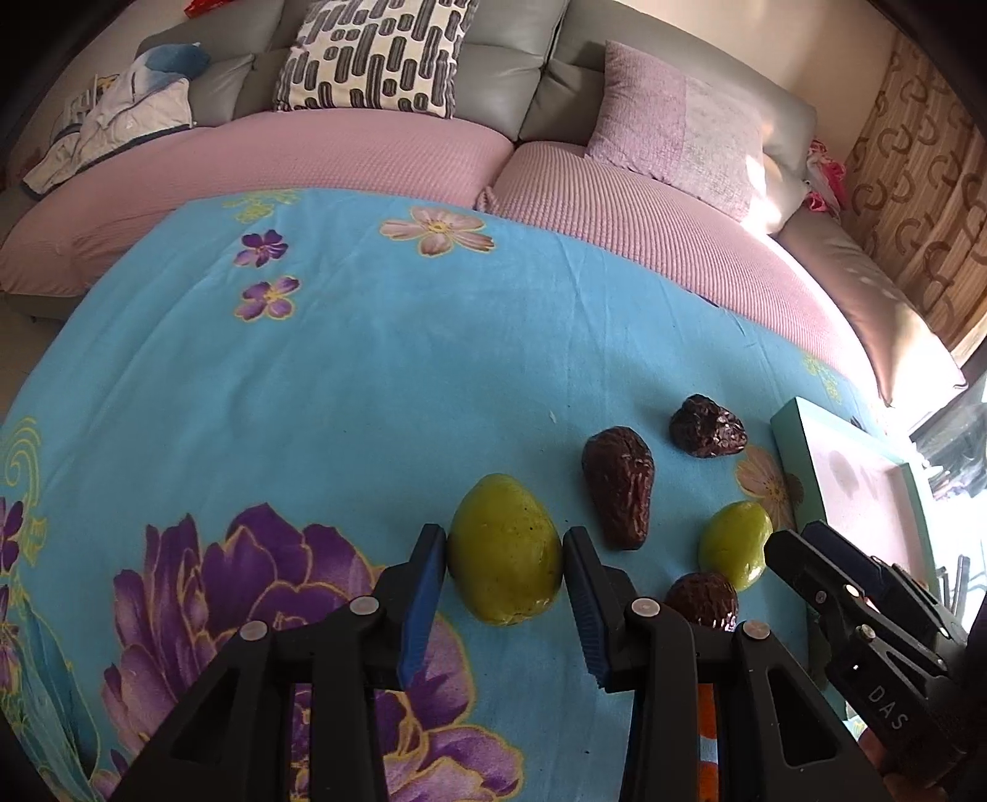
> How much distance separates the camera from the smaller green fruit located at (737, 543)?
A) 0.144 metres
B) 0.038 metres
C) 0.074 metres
A)
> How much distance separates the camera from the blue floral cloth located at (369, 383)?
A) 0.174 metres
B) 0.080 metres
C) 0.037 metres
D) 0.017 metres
A)
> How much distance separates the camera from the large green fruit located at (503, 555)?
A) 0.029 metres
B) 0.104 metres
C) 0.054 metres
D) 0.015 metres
B)
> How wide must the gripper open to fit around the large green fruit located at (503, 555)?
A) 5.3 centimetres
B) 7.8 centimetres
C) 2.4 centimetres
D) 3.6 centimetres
D)
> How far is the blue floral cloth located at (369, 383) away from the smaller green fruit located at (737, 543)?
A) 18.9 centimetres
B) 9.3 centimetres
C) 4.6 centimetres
A)
